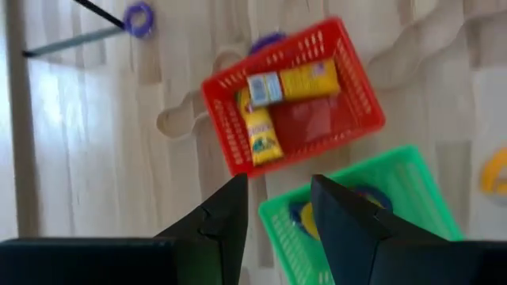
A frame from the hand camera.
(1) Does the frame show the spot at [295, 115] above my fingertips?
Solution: yes
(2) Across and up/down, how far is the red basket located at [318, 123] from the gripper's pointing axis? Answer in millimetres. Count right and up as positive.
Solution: +60, -21
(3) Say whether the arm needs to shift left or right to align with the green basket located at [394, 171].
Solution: right
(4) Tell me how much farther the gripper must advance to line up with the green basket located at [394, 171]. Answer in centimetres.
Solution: 14.4
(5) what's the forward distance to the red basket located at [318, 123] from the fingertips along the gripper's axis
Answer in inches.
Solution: 7.2
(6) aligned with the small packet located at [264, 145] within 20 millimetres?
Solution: no
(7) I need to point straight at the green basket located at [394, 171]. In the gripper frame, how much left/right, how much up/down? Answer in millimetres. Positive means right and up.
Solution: +135, -62
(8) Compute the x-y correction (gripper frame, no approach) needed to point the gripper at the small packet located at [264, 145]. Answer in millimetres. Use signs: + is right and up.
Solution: -1, -36
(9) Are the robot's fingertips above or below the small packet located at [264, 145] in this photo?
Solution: below
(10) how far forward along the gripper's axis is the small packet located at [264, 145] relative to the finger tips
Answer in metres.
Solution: 0.153
